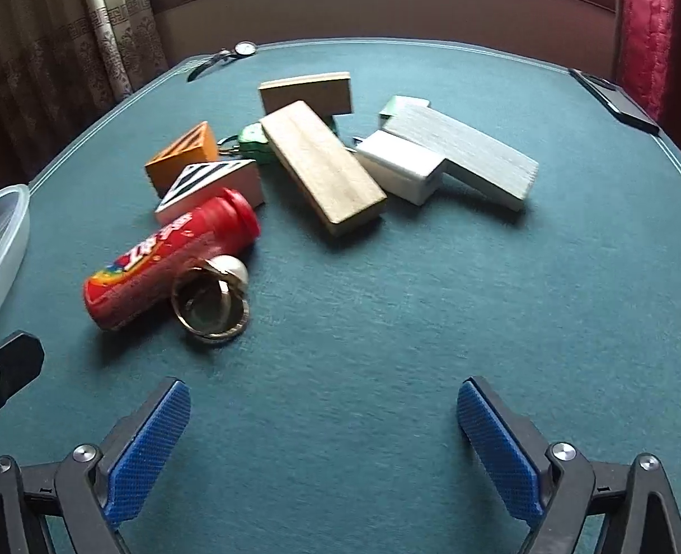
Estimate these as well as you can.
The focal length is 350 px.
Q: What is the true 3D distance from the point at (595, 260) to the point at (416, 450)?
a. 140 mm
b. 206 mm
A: a. 140 mm
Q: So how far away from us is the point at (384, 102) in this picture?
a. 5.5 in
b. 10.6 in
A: b. 10.6 in
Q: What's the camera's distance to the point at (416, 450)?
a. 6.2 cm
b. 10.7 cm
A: b. 10.7 cm
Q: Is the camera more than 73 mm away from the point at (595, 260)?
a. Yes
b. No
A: a. Yes
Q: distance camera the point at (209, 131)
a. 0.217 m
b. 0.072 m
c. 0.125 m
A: a. 0.217 m
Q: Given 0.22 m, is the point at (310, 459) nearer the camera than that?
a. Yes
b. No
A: a. Yes
